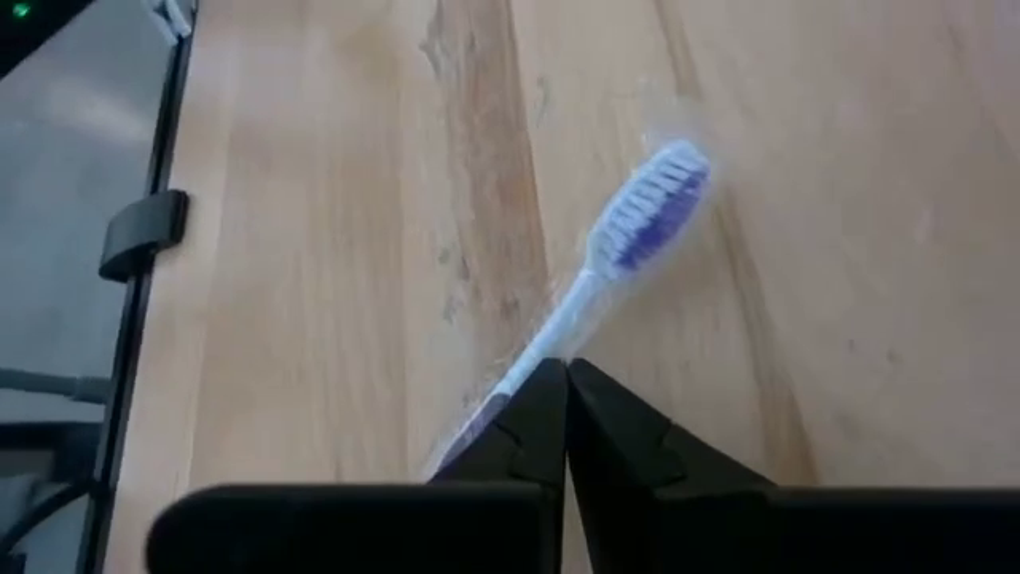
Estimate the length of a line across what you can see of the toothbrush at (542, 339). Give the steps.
True size ≈ 10.2 cm
Edges: (438, 466), (699, 152)
Apparent size = sqrt((699 - 438)^2 + (466 - 152)^2) = 408 px
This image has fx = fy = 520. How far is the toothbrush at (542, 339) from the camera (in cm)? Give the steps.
Distance = focal length * true size / apparent size = 520 * 10.2 / 408 = 13.0 cm
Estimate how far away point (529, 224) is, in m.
0.141
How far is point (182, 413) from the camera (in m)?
0.188
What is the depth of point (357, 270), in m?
0.167
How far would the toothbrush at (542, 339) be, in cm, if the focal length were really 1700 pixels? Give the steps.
Distance = focal length * true size / apparent size = 1700 * 10.2 / 408 = 42.5 cm
